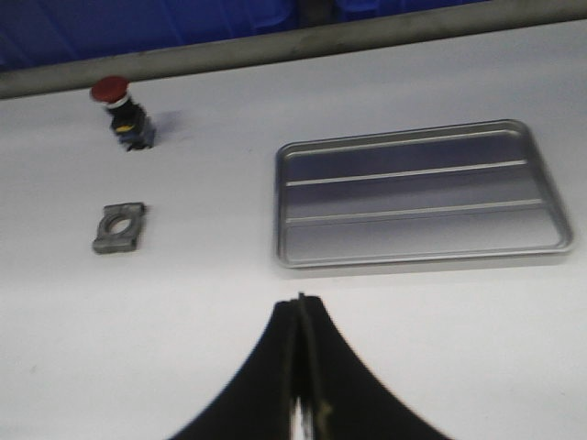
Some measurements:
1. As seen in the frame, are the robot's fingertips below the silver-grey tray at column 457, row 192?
Yes.
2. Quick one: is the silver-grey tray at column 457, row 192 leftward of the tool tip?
No.
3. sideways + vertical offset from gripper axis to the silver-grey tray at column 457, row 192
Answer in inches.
5.5 in to the right, then 2.1 in down.
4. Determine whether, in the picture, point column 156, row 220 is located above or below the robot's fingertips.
Above.
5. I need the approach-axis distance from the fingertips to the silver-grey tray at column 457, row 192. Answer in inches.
10.9 in.
